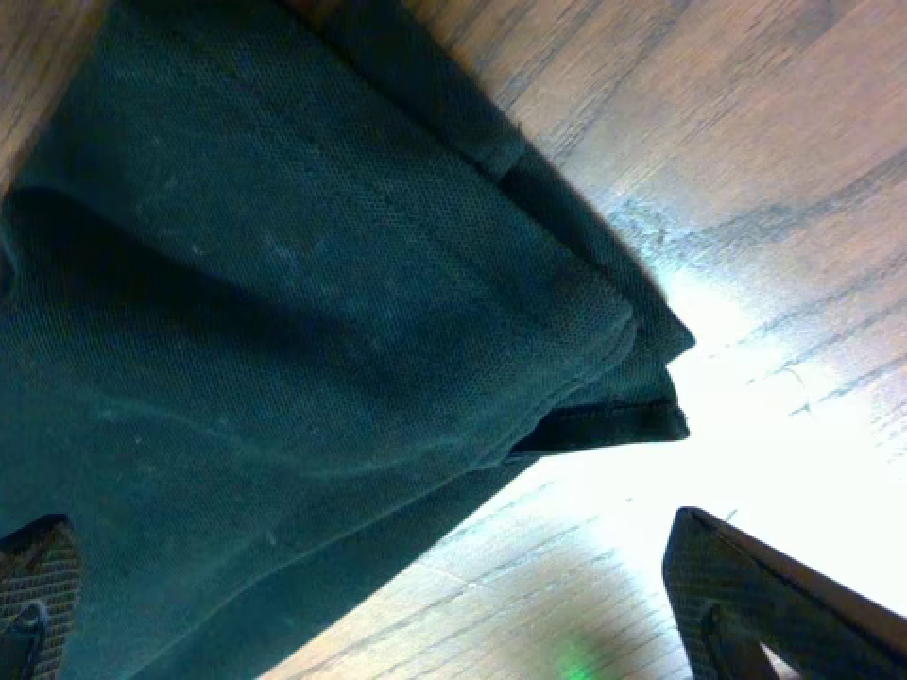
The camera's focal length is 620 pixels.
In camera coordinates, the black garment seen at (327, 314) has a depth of 0.141 meters.
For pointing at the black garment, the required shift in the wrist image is up.
